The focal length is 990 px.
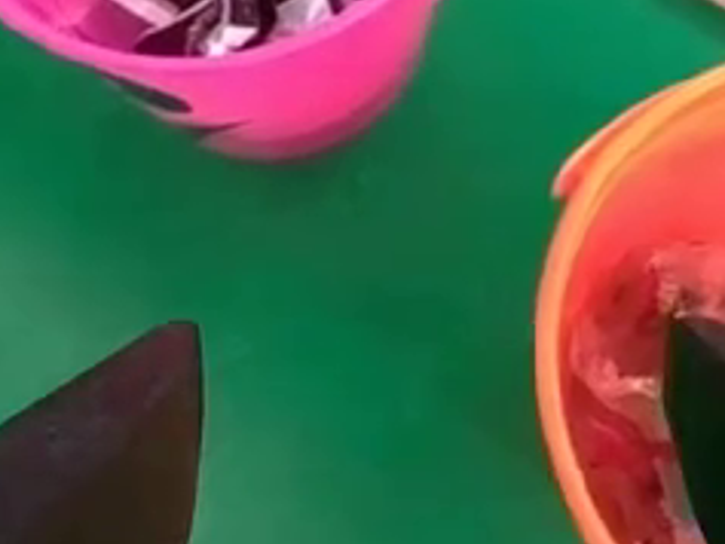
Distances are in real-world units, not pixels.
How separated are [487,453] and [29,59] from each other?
21.8 cm

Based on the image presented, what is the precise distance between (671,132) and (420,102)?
5.32 inches

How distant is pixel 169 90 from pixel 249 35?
66 millimetres

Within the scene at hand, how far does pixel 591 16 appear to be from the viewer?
0.353 m

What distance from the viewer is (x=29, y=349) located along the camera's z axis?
341mm

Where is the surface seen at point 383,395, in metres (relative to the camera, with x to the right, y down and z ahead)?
(0.007, 0.040, 0.329)

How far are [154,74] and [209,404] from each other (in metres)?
0.135

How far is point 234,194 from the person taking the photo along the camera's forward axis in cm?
34.8

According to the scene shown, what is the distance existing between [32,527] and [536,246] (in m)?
0.284

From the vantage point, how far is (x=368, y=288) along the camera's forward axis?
33.7 centimetres

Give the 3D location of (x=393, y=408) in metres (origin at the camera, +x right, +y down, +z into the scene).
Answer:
(0.010, 0.043, 0.328)

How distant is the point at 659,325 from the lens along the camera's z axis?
306 mm

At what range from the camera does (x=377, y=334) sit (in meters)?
0.334

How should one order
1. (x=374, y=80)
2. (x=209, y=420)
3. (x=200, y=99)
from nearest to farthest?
(x=200, y=99) < (x=374, y=80) < (x=209, y=420)

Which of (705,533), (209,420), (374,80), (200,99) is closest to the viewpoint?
(705,533)

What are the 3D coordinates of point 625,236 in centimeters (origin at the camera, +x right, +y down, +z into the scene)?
(7.6, -1.1, 28.8)

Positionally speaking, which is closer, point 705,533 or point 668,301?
point 705,533

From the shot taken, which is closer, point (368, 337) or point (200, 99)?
point (200, 99)

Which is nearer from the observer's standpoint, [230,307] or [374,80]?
[374,80]

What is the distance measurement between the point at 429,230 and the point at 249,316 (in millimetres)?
67

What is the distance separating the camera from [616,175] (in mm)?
224

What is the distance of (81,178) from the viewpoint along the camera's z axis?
0.353 meters

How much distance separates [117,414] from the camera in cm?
8.2
